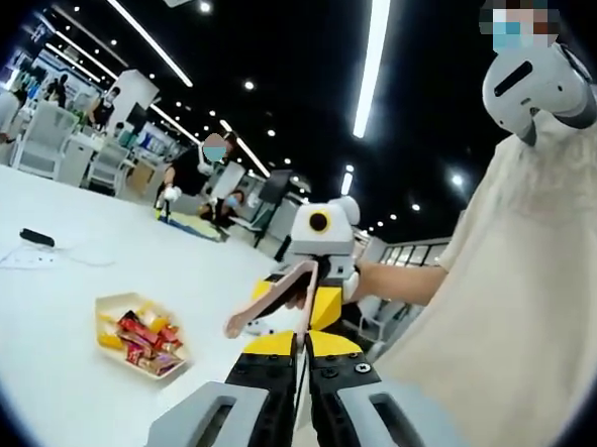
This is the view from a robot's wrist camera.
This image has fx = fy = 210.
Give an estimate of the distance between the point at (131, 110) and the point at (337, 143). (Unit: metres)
Just about 3.668 m.
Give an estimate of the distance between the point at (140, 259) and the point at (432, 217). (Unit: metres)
Just about 4.833 m.
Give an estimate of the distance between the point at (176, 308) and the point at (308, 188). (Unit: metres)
Just about 5.267 m.
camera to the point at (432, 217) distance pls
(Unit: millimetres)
Around 3972 mm.
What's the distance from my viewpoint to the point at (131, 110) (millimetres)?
The camera is 2273 mm from the point at (131, 110).
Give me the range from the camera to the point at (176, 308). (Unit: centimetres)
Depth: 45.1 cm.
